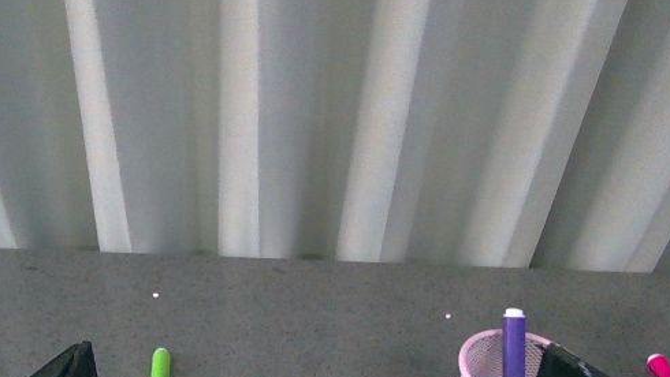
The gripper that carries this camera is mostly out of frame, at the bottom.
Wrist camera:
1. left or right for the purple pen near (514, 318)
right
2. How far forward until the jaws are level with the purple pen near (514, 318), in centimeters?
23.0 centimetres
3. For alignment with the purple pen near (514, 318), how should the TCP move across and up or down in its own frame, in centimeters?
right: 17.0 centimetres and down: 16.2 centimetres
